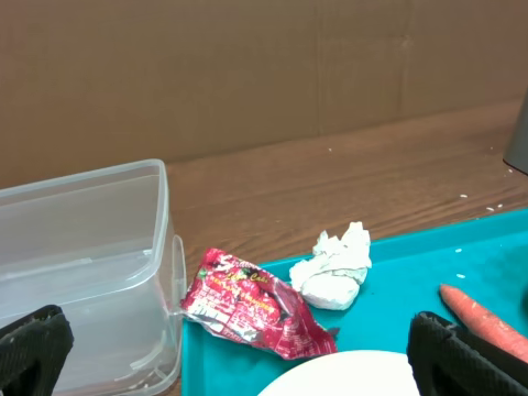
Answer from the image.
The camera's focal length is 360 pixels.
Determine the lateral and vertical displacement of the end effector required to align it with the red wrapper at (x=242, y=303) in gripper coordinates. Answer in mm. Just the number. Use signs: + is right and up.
3, -130

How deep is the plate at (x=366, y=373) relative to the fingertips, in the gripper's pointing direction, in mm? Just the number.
85

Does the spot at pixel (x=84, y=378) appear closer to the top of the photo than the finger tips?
no

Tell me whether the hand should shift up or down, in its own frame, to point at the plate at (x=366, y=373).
down

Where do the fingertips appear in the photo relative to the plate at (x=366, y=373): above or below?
above

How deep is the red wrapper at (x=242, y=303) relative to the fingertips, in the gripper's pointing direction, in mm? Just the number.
151

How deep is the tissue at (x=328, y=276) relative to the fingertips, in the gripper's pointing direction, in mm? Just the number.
162

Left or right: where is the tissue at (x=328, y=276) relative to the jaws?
right

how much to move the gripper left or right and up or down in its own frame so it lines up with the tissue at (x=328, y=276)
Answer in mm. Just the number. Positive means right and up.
72, -112

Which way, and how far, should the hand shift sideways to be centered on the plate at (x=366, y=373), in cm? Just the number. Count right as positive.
8.2

